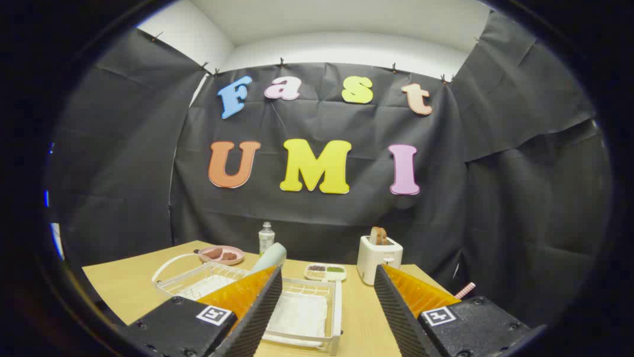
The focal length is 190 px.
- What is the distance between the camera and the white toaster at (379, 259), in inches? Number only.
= 21.0
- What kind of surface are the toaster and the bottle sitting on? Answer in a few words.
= A light wood-colored table
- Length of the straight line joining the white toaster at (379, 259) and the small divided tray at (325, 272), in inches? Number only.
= 8.6
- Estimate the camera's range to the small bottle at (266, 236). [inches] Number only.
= 26.0
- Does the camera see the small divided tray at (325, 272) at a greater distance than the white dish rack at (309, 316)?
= Yes
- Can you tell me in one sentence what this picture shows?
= A wide-angle view from a gripper shows a table with a toaster, a white rack, a bottle and small dishes, in front of black curtains decorated with letters spelling "Fast UMI".
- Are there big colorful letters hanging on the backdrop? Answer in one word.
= Yes
